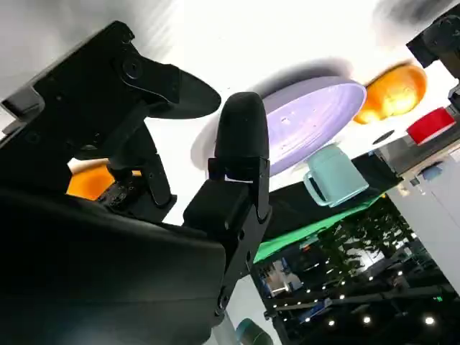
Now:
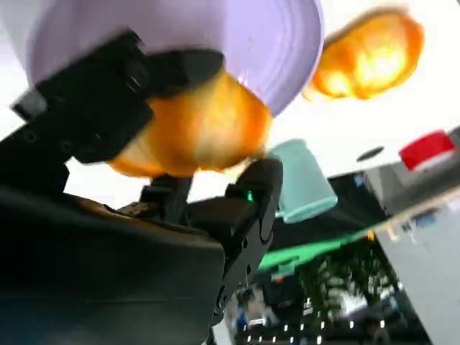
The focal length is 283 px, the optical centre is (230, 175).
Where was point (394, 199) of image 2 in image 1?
[400, 158]
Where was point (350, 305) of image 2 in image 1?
[368, 260]
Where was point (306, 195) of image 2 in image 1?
[345, 187]
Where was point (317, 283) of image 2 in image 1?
[335, 246]
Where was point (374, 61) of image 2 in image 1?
[394, 102]
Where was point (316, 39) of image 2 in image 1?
[360, 99]
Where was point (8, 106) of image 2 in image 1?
[170, 174]
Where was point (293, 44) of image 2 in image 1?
[341, 101]
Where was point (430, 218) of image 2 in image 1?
[436, 169]
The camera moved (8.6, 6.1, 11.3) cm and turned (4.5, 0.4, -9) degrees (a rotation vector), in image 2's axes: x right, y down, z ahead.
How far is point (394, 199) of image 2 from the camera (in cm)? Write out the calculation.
Match in image 1: (400, 158)
Lens distortion: small
With the camera's turn undone = (400, 158) rotated by (-4.5, -0.4, 9) degrees = (396, 207)
Shift in y = 207 - 199 = 8 px, too small to triangulate
Estimated depth: about 176.5 cm
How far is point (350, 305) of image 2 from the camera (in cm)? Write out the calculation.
Match in image 1: (368, 260)
Lens distortion: small
With the camera's turn undone = (368, 260) rotated by (-4.5, -0.4, 9) degrees = (353, 306)
Shift in x = 353 - 350 = 3 px, too small to triangulate
Estimated depth: about 351.7 cm
